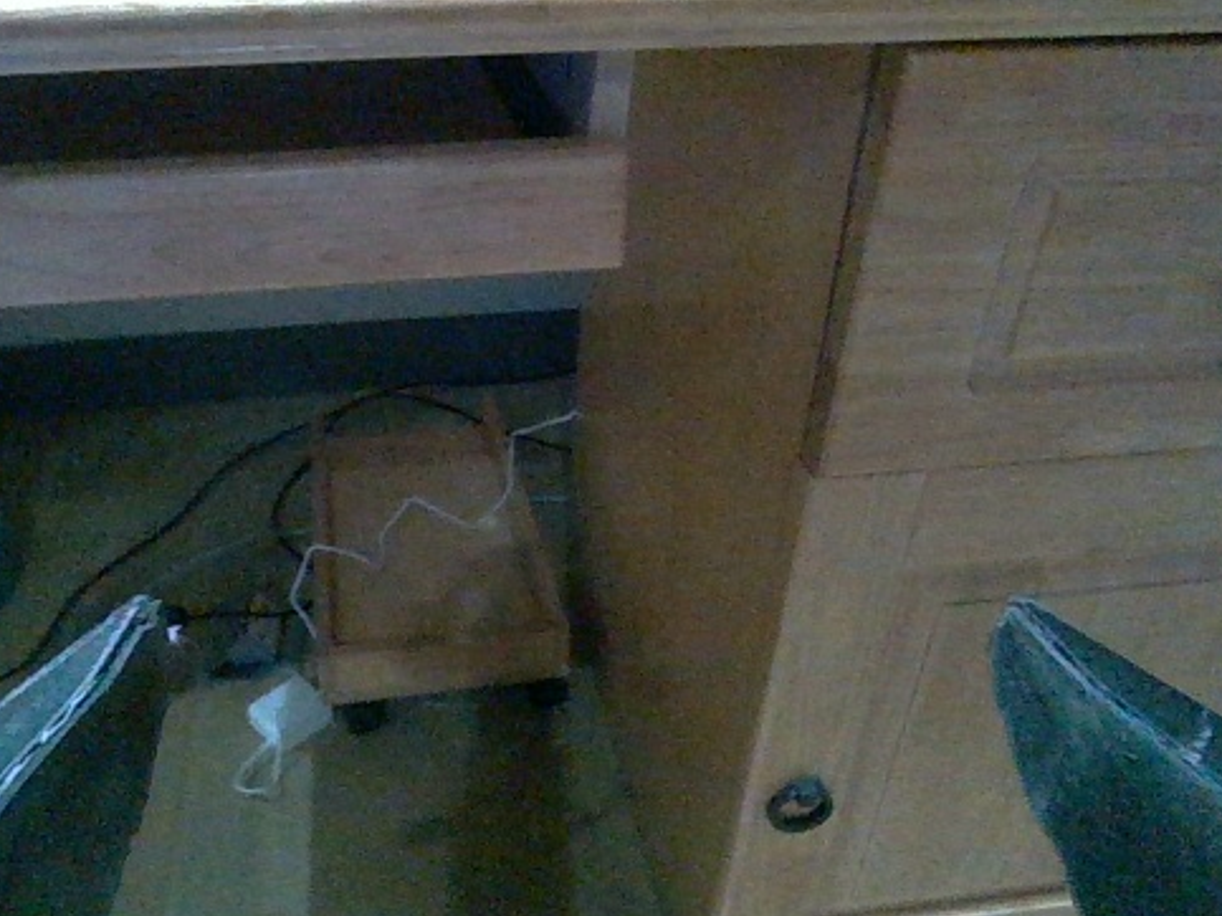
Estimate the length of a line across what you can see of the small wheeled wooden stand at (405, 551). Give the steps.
Actual size ≈ 25.2 cm
Edges: (313, 563), (539, 534)
Apparent size = √((539 - 313)² + (563 - 534)²) = 228 px
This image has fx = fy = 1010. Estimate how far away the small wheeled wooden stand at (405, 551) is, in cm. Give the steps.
Depth = focal length × actual size / apparent size = 1010 × 25.2 / 228 = 111.6 cm
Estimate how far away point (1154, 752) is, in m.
0.079
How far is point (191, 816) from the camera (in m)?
0.946
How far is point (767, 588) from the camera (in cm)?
54.8
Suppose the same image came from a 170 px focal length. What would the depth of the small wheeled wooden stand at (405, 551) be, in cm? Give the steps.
Depth = focal length × actual size / apparent size = 170 × 25.2 / 228 = 18.8 cm
